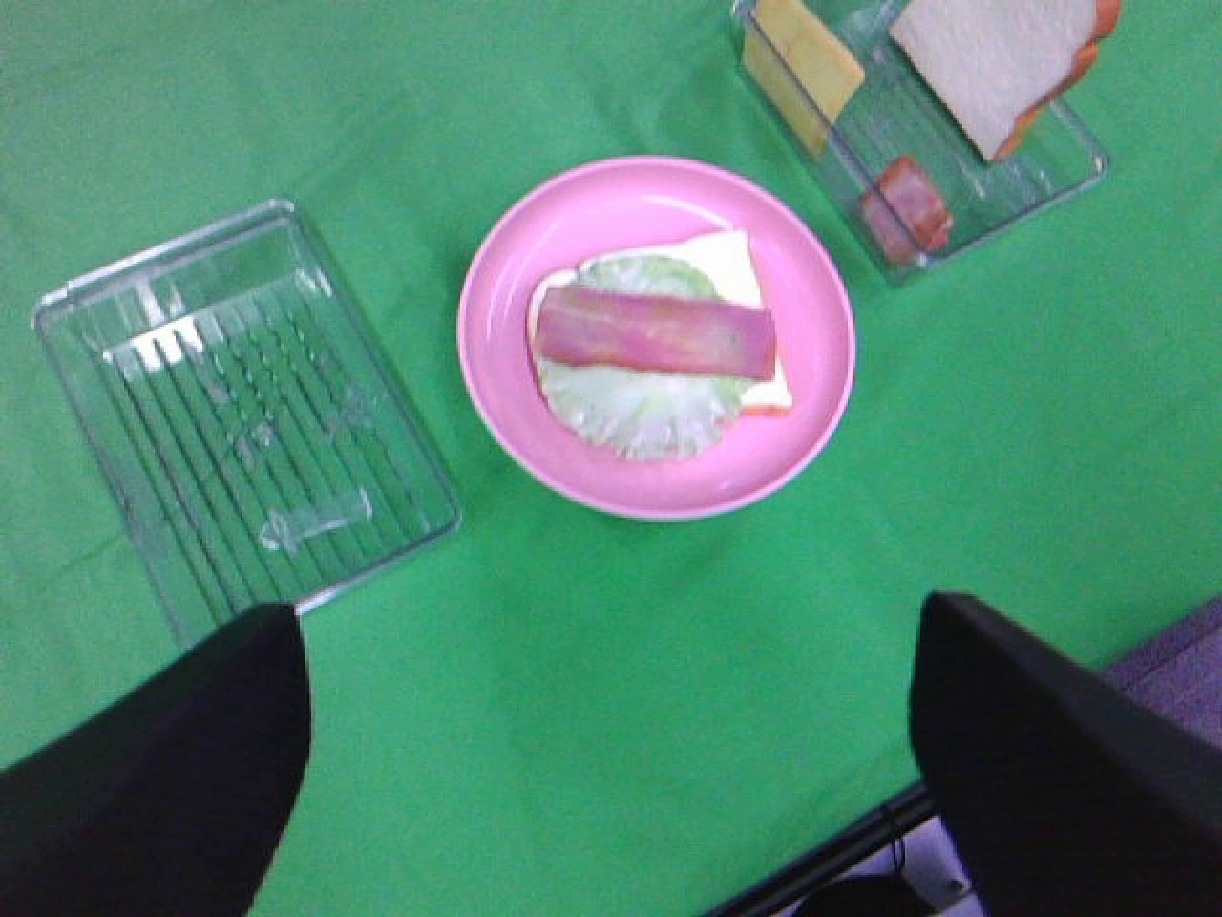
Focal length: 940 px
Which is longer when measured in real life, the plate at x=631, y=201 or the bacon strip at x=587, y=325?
plate

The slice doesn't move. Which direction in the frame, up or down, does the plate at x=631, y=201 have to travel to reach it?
up

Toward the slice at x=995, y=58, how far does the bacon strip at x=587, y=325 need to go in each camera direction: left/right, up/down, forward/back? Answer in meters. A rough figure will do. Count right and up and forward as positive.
0.23, 0.16, 0.04

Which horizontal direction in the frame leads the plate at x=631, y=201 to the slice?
right

